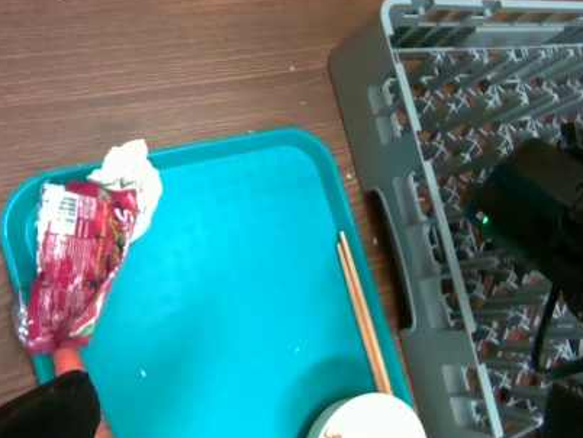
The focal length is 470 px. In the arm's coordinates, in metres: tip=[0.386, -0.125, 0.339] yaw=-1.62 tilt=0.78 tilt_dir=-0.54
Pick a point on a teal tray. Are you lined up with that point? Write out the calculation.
Teal tray: at (228, 322)
Spot straight below the gripper: (149, 344)
Gap right in the picture ≈ 0.068 m
Gap up in the picture ≈ 0.020 m
Picture right, in the arm's axes = (cos(yaw), sin(yaw)) = (cos(-1.62), sin(-1.62)) = (-0.049, -0.999)
Picture up, in the arm's axes = (-sin(yaw), cos(yaw)) = (0.999, -0.049)
Move = gap right × picture right + gap up × picture up = 0.068 × (-0.049, -0.999) + 0.020 × (0.999, -0.049) = (0.017, -0.069) m
Target = tip + move = (0.386, -0.125) + (0.017, -0.069) = (0.403, -0.194) m
Distance to move = √(0.017² + (-0.069)²) = 0.071 m
Lined up (within 0.02 m)? 0.071 ≥ 0.02, so no
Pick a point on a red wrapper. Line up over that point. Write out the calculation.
Red wrapper: at (86, 212)
Spot straight below the gripper: (149, 344)
Gap right in the picture ≈ -0.059 m
Gap up in the picture ≈ 0.102 m
Picture right, in the arm's axes = (cos(yaw), sin(yaw)) = (cos(-1.62), sin(-1.62)) = (-0.049, -0.999)
Picture up, in the arm's axes = (-sin(yaw), cos(yaw)) = (0.999, -0.049)
Move = gap right × picture right + gap up × picture up = -0.059 × (-0.049, -0.999) + 0.102 × (0.999, -0.049) = (0.105, 0.054) m
Target = tip + move = (0.386, -0.125) + (0.105, 0.054) = (0.491, -0.071) m
Distance to move = √(0.105² + 0.054²) = 0.118 m
Lined up already (within 0.02 m)? 0.118 ≥ 0.02, so no
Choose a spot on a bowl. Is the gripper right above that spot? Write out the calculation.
Bowl: at (373, 422)
Spot straight below the gripper: (149, 344)
Gap right in the picture ≈ 0.209 m
Gap up in the picture ≈ -0.072 m
Picture right, in the arm's axes = (cos(yaw), sin(yaw)) = (cos(-1.62), sin(-1.62)) = (-0.049, -0.999)
Picture up, in the arm's axes = (-sin(yaw), cos(yaw)) = (0.999, -0.049)
Move = gap right × picture right + gap up × picture up = 0.209 × (-0.049, -0.999) + (-0.072) × (0.999, -0.049) = (-0.082, -0.205) m
Target = tip + move = (0.386, -0.125) + (-0.082, -0.205) = (0.304, -0.330) m
Distance to move = √((-0.082)² + (-0.205)²) = 0.221 m
Lined up (within 0.02 m)? 0.221 ≥ 0.02, so no
